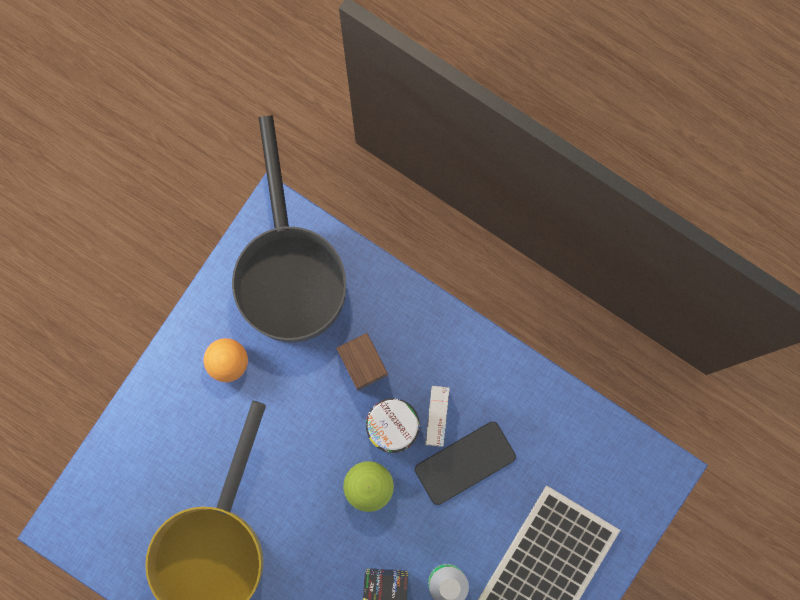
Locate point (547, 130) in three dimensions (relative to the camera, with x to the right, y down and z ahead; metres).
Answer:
(0.208, -0.240, 2.916)

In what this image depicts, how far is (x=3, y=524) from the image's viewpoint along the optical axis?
403.6cm

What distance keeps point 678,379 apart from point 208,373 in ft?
4.164

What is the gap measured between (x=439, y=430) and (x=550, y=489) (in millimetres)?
197

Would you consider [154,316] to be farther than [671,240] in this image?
Yes

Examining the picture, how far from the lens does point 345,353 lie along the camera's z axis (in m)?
3.079

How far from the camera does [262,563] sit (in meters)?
3.083

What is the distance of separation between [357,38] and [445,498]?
2.309 feet

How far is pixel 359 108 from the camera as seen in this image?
12.012 feet

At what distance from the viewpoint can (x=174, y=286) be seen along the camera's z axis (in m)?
4.077

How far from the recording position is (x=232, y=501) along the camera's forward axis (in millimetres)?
3040

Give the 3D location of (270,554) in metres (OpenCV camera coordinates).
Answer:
(-0.196, 0.385, 3.125)

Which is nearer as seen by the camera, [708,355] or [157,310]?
[708,355]

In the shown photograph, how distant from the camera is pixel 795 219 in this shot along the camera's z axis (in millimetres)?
4090

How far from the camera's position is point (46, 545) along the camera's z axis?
3.126 metres

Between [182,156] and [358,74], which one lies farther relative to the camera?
[182,156]

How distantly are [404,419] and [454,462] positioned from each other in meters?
0.135
